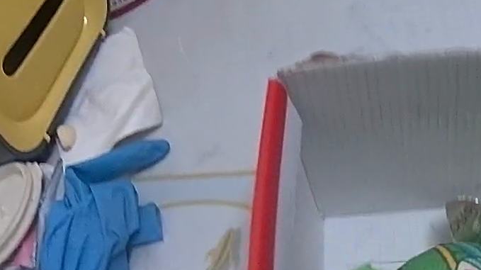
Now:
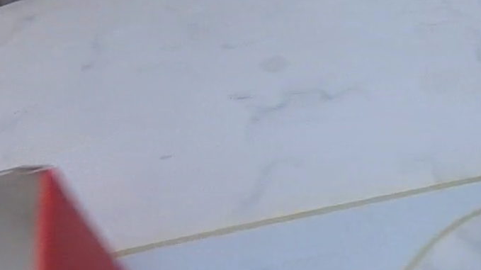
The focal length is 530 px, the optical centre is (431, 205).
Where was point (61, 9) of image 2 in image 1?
out of view
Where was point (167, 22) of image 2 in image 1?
out of view
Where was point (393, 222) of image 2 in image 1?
out of view
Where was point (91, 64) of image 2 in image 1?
out of view
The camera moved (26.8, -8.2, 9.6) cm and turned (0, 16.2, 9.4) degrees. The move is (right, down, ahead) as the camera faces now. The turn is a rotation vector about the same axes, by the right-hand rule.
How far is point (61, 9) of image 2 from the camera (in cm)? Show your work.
Same point in image 1: out of view, so can't triangulate
Estimated depth ≈ 36.3 cm
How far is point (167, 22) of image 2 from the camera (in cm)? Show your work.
Same point in image 1: out of view, so can't triangulate
Estimated depth ≈ 36.6 cm
